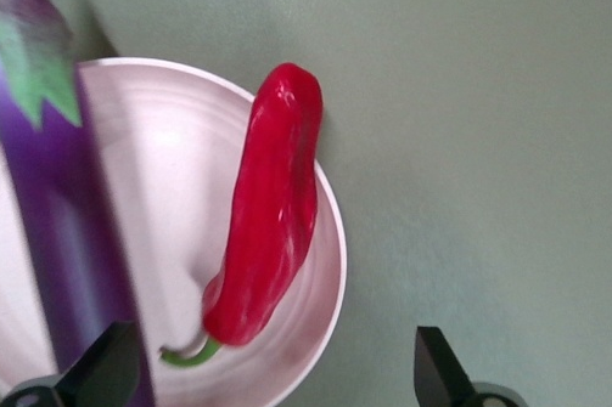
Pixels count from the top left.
- Is the green stem at (x=196, y=356) left or right of the robot hand?
- left
- How far off is the pale green cap at (x=33, y=67) from the hand's fingertips?
- 13.7 cm
- Tell me whether the green stem at (x=196, y=356) is above or below the gripper axis in the wrist view, and how far.
- 4.5 cm down
- Along the approach direction, how far is the green stem at (x=196, y=356) past the fingertips?
- 8.8 cm
